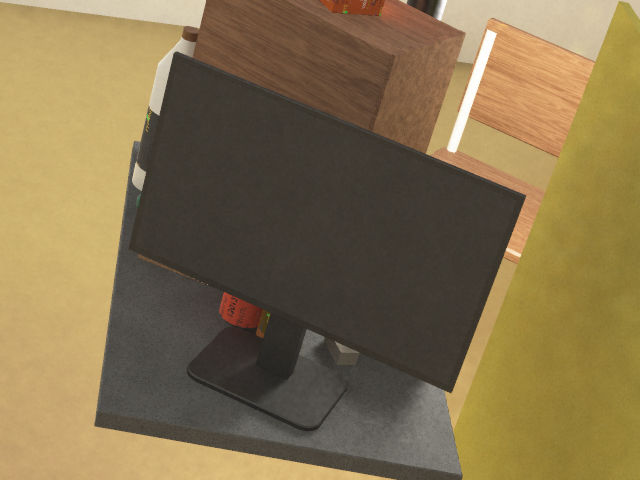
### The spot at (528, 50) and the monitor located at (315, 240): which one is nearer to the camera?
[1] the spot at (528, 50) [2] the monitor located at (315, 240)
[2]

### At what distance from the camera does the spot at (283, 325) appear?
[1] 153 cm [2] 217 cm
[2]

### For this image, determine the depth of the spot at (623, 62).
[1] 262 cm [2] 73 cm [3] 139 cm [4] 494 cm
[1]

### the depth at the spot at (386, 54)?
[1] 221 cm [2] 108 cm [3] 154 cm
[1]

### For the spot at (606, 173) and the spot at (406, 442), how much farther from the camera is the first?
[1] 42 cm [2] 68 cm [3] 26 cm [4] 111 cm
[1]

